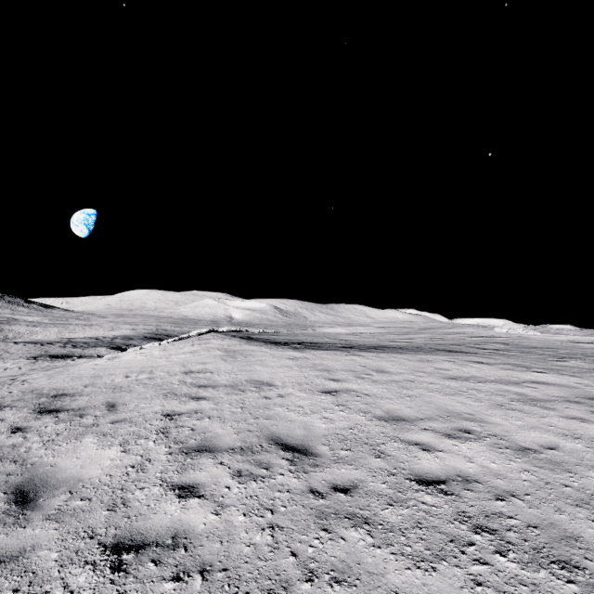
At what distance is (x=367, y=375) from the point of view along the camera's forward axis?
32.9ft

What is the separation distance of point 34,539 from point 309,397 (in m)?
5.74

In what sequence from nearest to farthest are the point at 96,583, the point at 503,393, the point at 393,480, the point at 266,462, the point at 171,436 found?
the point at 96,583
the point at 393,480
the point at 266,462
the point at 171,436
the point at 503,393

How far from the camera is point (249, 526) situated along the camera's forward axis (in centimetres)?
365

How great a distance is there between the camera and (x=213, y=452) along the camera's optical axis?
5.42 meters

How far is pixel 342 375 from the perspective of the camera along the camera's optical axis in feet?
32.9

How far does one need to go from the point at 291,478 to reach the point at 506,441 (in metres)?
4.23

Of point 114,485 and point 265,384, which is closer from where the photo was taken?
point 114,485

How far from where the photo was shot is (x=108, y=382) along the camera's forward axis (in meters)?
11.2

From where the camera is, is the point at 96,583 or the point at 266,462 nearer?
the point at 96,583

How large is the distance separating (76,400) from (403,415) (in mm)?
9634

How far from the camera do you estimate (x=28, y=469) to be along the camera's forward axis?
5.31m

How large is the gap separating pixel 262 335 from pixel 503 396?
19.2 metres

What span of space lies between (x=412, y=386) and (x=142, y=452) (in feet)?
23.5

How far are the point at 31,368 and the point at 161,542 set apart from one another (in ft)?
112

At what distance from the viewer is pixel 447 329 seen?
28781mm

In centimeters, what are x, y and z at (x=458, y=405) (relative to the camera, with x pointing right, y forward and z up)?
(405, 747, -272)

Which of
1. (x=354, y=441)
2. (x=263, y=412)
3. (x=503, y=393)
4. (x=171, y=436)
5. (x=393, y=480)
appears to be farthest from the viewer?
(x=503, y=393)

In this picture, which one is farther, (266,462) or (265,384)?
(265,384)

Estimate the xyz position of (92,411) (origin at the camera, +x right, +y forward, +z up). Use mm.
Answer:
(-5545, 8047, -3106)

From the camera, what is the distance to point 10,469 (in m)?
5.33

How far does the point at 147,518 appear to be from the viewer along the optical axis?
3.87m

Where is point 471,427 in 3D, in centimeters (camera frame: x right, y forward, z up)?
(367, 627, -275)
